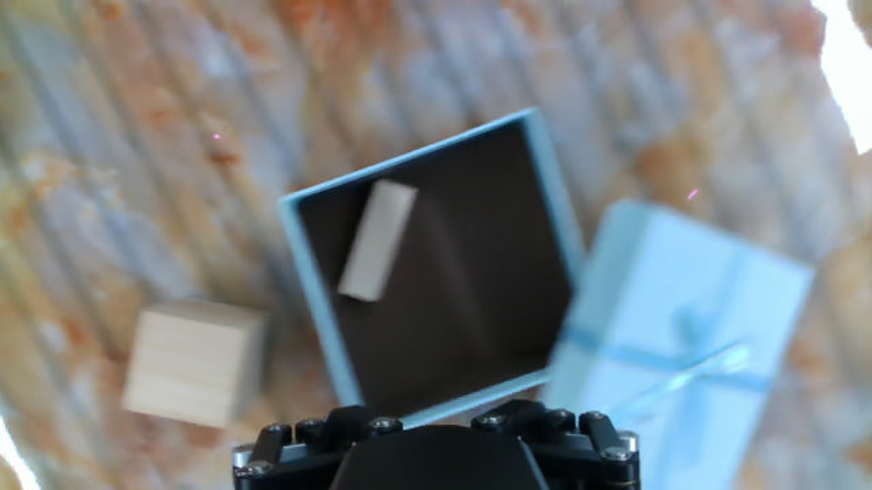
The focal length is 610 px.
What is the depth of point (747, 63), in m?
0.40
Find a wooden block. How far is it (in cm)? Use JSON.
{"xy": [195, 369], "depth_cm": 35.0}
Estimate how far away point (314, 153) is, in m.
0.40
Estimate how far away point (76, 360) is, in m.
0.41
